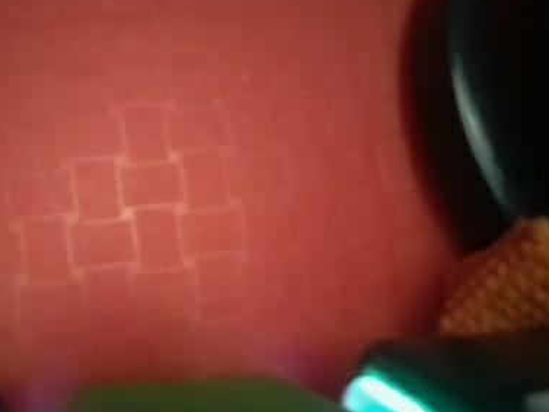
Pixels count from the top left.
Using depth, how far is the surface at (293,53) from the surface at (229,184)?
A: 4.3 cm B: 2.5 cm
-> B
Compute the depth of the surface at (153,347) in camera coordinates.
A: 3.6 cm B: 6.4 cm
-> B
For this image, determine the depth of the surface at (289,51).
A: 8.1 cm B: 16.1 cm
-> A
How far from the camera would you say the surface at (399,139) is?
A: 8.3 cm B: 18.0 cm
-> A
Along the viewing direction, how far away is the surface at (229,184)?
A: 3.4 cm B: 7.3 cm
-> B
